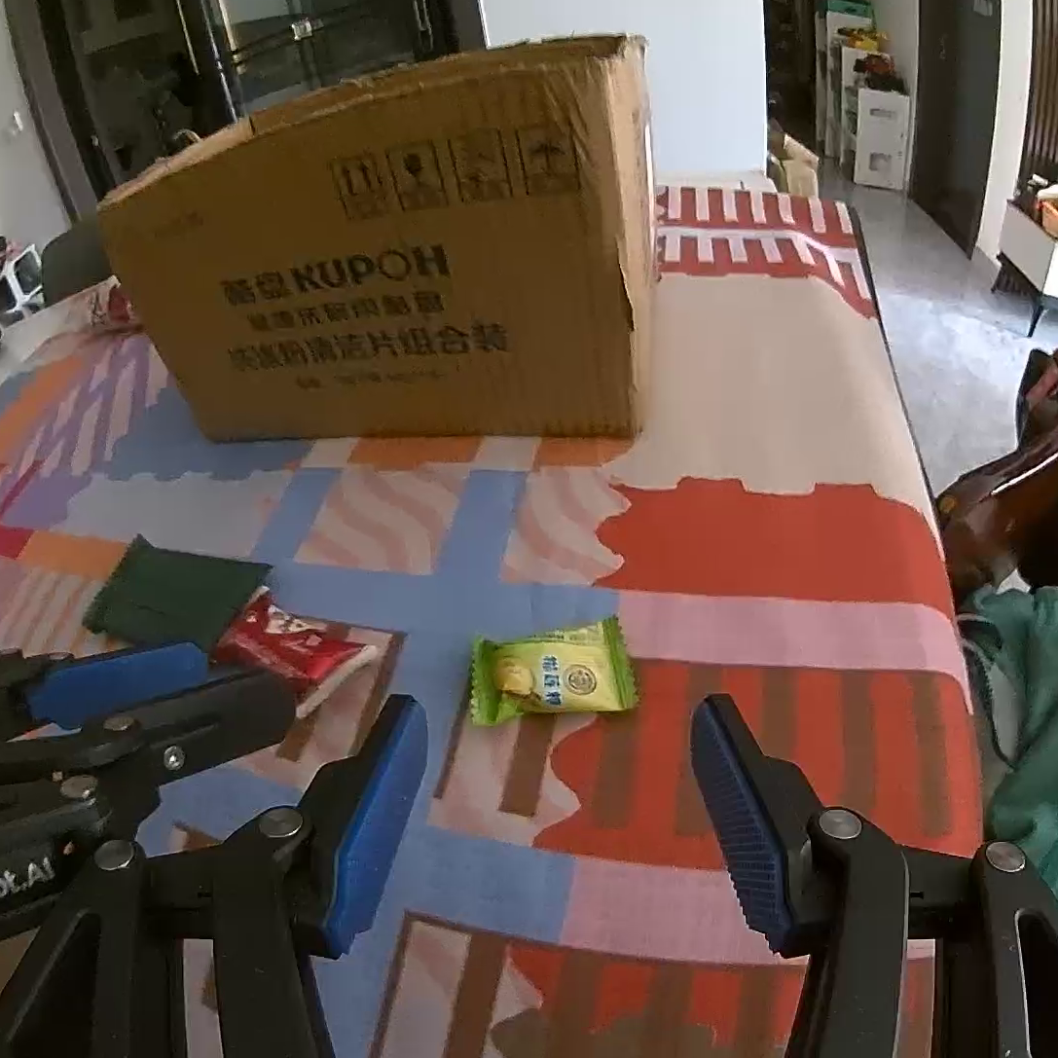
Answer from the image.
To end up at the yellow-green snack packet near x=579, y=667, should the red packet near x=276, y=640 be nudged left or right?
right
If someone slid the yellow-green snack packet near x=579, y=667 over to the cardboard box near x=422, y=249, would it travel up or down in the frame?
up
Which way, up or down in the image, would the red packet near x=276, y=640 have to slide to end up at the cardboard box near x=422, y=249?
up
